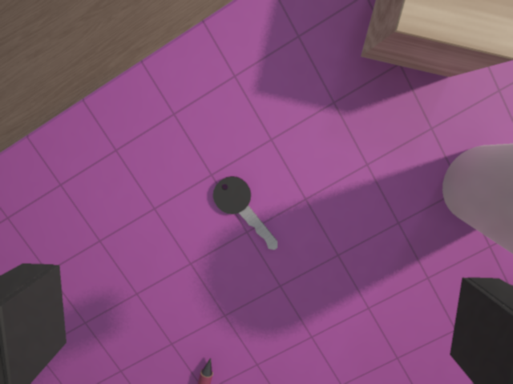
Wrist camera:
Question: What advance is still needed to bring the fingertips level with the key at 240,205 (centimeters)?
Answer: Approx. 12.0 cm.

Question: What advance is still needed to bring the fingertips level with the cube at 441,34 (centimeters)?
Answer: Approx. 7.0 cm.

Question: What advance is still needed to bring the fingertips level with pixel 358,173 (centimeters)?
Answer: Approx. 12.3 cm.

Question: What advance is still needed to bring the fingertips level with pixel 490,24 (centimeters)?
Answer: Approx. 7.0 cm.

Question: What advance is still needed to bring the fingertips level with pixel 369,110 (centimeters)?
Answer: Approx. 12.3 cm.

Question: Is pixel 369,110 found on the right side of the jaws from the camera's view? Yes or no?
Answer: yes

